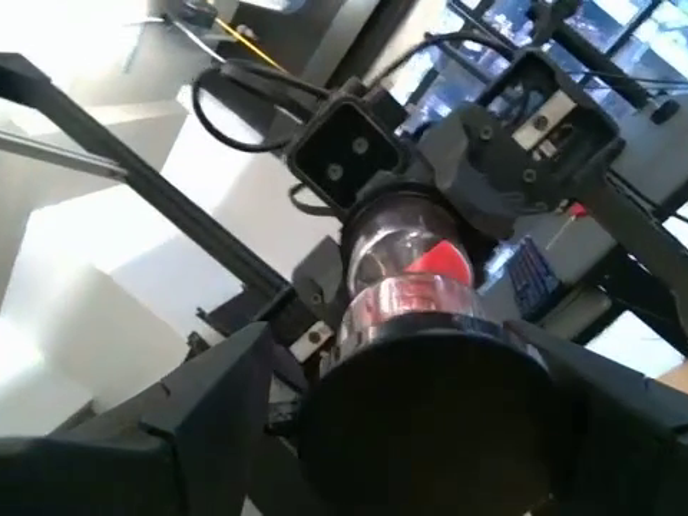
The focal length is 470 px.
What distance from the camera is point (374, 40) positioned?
2522 millimetres

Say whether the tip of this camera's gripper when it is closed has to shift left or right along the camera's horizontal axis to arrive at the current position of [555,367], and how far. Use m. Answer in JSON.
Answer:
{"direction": "right", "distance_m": 0.026}

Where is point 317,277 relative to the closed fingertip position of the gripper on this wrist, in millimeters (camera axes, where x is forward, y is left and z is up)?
(92, 24, 10)

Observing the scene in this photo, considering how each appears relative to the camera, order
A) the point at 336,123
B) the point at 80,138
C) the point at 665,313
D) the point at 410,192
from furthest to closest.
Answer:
the point at 665,313 → the point at 80,138 → the point at 336,123 → the point at 410,192

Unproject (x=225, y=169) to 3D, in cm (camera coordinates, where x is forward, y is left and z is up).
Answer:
(307.4, 78.0, 58.4)

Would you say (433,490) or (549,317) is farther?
(549,317)

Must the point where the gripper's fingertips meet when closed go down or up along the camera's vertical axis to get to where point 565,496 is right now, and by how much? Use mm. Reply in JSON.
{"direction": "down", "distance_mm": 24}

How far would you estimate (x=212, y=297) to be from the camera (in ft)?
9.595

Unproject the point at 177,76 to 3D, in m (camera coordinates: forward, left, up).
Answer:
(2.762, 0.995, 1.082)

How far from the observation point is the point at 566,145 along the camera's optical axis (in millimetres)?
194

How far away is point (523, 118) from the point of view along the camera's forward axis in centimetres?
19.8

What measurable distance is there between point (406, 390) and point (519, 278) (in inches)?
48.67

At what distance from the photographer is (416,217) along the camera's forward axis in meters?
0.145

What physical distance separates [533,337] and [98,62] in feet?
8.455

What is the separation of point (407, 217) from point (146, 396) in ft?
0.318

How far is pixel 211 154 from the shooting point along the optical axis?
3069 mm

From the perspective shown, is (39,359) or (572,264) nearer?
(572,264)

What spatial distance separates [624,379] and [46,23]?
2.338 metres

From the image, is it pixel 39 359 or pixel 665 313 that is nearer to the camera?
pixel 665 313

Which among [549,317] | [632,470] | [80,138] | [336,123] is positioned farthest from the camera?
[549,317]

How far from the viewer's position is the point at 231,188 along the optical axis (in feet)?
10.322

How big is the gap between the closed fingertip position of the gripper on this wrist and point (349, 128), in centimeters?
14.6

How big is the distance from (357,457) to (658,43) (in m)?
3.761

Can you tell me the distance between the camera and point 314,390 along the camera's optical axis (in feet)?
0.251

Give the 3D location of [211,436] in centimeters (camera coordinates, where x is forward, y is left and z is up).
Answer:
(7.0, 2.0, -2.7)

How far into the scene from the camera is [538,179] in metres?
0.185

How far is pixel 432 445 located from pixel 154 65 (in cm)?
287.7
